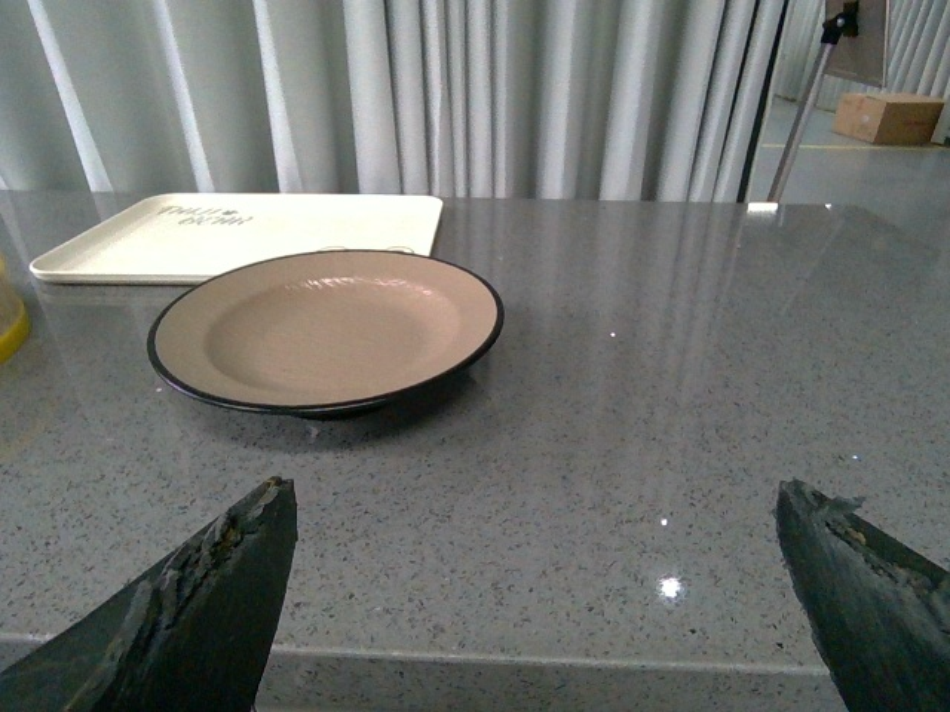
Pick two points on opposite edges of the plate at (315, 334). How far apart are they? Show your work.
Actual span: about 21.2 cm
Edge pixels: (150, 333), (498, 333)
Span in the image = 498 - 150 = 348 px
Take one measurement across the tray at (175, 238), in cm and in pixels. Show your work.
Actual span: about 38.2 cm
Edge pixels: (65, 243), (434, 230)
Span in the image = sqrt((434 - 65)^2 + (243 - 230)^2) = 369 px
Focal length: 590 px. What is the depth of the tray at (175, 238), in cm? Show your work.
Distance = focal length * actual span / span in the image = 590 * 38.2 / 369 = 61.1 cm
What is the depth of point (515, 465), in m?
0.331
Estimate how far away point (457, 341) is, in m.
0.380
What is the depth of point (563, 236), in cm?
66.7
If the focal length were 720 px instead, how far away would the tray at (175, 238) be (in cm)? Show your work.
Distance = focal length * actual span / span in the image = 720 * 38.2 / 369 = 74.5 cm
